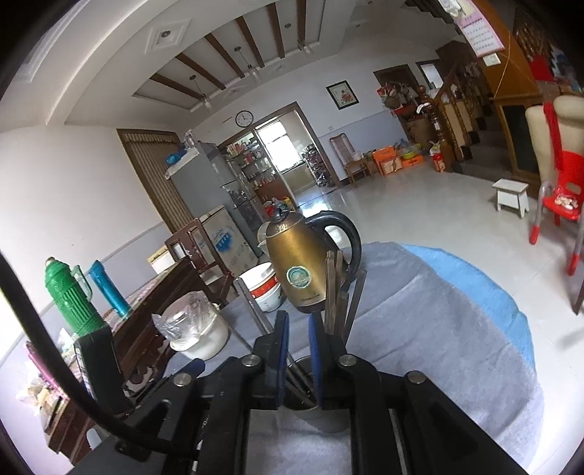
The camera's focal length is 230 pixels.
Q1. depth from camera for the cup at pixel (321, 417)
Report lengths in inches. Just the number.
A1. 8.2

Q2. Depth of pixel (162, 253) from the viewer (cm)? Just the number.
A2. 164.9

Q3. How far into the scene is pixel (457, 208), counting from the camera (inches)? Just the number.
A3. 63.3

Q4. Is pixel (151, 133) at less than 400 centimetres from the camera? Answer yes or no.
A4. yes

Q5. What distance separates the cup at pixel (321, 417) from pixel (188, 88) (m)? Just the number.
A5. 3.780

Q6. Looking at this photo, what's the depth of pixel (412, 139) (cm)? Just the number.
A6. 374.9

